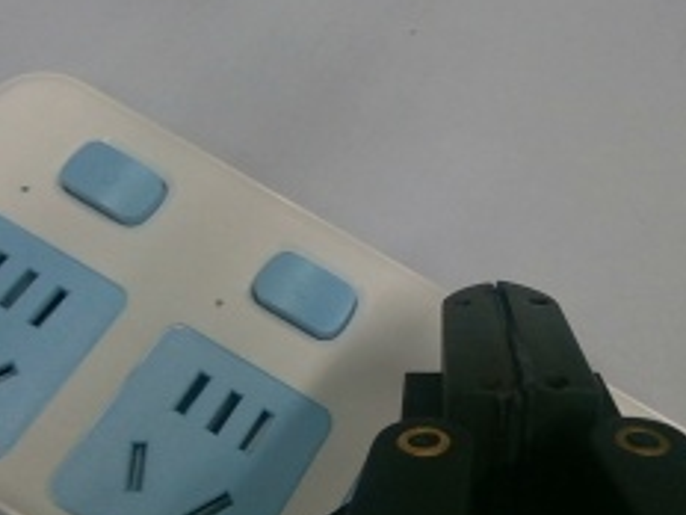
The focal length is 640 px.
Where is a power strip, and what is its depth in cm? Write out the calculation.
Pixel: (104, 332)
Edge pixels: (6, 510), (216, 160)
Span in pixels = sqrt((216 - 6)^2 + (510 - 160)^2) = 408 px
Actual span ≈ 7.0 cm
Depth = focal length * actual span / span in pixels = 640 * 7.0 / 408 = 11.0 cm
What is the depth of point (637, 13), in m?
0.198
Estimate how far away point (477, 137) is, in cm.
17.3
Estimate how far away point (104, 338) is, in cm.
11.1
